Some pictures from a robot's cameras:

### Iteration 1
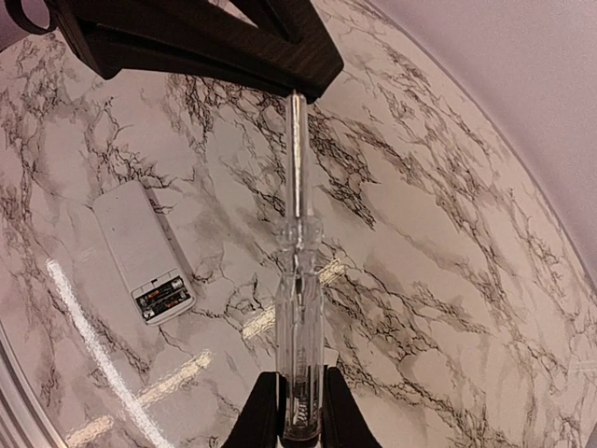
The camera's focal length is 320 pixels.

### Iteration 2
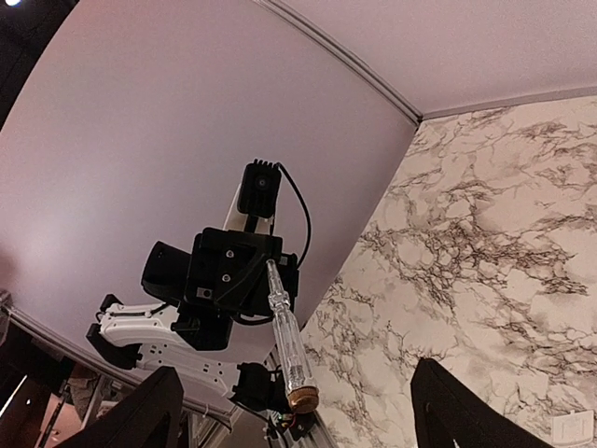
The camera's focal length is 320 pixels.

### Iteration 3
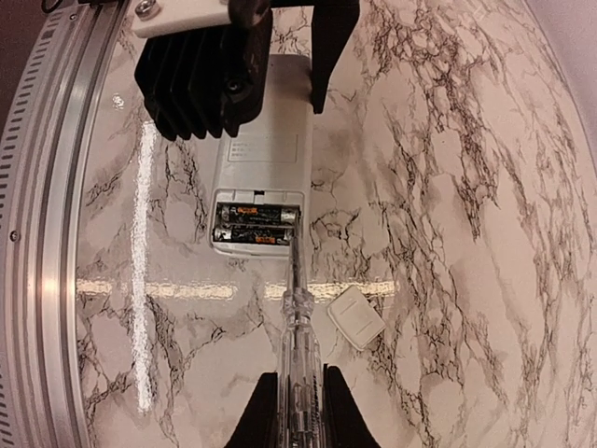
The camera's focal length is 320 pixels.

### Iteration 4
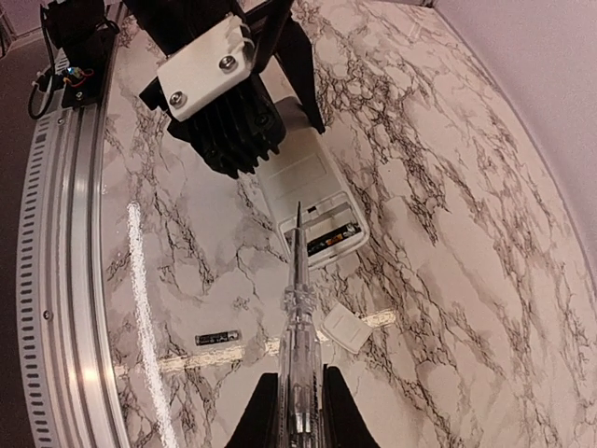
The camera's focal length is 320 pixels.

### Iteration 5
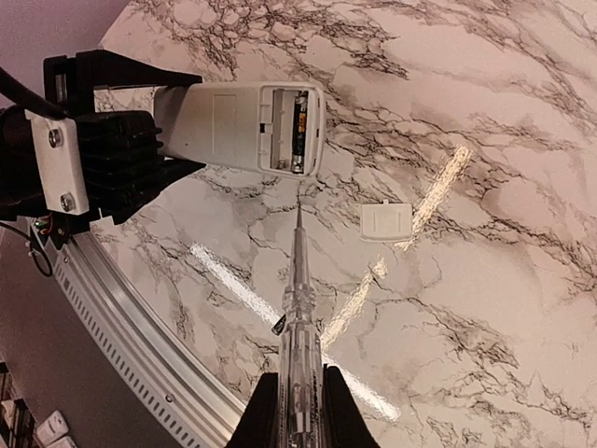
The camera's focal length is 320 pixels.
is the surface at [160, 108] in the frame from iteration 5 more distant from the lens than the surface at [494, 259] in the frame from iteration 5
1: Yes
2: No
2
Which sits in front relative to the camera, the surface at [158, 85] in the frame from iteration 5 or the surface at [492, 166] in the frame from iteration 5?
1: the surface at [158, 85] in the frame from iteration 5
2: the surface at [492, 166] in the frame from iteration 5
1
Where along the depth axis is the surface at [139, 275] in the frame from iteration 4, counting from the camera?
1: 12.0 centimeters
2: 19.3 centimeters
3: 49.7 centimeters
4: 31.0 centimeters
4
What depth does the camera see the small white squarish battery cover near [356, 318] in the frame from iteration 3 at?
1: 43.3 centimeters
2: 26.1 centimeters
2
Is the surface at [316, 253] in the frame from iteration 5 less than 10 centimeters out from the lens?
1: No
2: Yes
1
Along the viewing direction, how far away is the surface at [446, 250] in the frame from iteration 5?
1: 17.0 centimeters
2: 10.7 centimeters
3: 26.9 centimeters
3
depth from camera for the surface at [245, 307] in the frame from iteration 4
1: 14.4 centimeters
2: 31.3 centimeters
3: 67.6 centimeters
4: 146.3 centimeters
2
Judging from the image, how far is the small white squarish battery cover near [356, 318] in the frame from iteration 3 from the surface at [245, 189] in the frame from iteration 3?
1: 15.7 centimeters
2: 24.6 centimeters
1
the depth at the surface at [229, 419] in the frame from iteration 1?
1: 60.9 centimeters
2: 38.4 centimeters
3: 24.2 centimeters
3
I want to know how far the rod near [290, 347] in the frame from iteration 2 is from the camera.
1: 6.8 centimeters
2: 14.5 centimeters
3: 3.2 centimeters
2
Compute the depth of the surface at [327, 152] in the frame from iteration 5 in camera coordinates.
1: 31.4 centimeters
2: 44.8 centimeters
1
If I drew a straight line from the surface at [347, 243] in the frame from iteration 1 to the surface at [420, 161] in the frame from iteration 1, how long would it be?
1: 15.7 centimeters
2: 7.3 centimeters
1
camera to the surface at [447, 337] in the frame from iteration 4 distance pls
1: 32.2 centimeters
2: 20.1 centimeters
1
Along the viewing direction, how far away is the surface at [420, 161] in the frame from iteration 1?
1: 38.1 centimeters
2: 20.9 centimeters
1
